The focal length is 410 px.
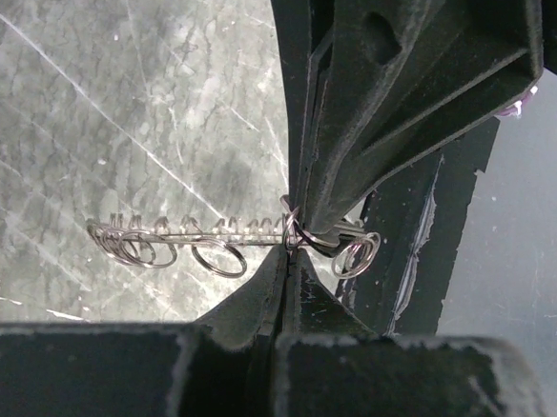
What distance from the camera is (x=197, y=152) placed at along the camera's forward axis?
34.7 cm

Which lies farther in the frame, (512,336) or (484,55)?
(512,336)

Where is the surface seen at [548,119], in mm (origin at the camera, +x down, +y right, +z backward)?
(-108, 327, -471)

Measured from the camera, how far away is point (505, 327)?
0.438m

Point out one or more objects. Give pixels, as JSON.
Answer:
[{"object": "keyring", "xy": [192, 242]}]

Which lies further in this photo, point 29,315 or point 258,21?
point 258,21

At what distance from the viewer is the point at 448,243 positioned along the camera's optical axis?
41.6 centimetres

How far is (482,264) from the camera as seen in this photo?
0.430 metres

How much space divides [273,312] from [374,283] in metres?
0.321

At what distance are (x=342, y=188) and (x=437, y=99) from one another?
37 millimetres

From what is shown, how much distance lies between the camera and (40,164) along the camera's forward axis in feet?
1.023

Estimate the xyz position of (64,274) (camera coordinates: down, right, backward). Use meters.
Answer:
(0.049, -0.157, -0.314)

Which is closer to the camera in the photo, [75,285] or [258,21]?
[75,285]

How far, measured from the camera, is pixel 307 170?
0.373ft

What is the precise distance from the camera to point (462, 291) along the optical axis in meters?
0.420

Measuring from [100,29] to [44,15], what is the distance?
0.125ft

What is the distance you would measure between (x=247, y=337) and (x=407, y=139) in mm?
79

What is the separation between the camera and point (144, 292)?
1.085 feet
